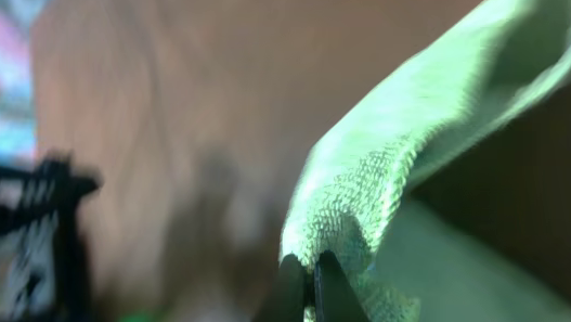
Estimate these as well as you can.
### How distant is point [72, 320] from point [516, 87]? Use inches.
14.9

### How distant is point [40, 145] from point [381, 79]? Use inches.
17.8

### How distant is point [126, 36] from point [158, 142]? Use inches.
6.9

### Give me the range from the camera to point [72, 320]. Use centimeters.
31.8

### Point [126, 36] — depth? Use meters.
0.426

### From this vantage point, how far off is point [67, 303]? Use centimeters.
32.8

